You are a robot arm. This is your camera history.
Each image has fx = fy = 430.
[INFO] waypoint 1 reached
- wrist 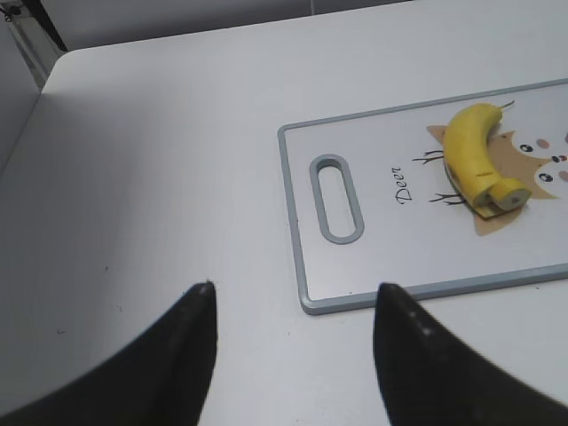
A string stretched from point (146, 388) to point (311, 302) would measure 28.7 centimeters.
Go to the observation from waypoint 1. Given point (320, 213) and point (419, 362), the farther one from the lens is point (320, 213).
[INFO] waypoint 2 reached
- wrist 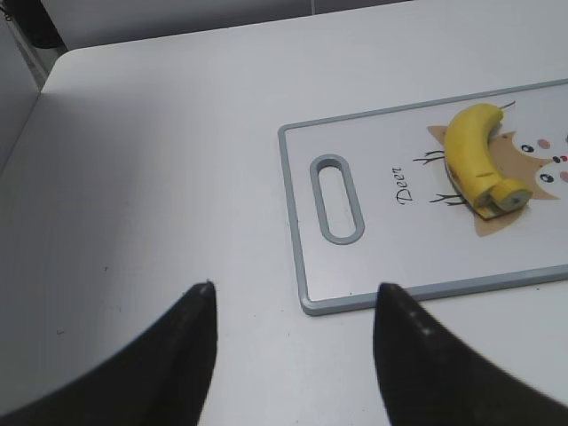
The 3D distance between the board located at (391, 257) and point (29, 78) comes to 49.1 centimeters.
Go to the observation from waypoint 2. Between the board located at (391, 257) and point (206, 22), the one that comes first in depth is the board located at (391, 257).
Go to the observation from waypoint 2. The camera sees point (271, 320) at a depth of 35.0 centimeters.
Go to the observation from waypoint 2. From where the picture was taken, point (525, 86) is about 48.3 centimeters away.
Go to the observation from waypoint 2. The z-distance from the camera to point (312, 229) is 39.6 centimeters.
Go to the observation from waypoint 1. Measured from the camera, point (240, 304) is 36.2 centimeters away.
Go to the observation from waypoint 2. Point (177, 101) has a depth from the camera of 53.5 centimeters.
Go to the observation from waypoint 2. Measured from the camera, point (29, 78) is 54.9 centimeters away.
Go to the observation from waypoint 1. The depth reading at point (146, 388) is 7.1 centimeters.
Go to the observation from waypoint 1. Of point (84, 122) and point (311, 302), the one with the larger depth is point (84, 122).
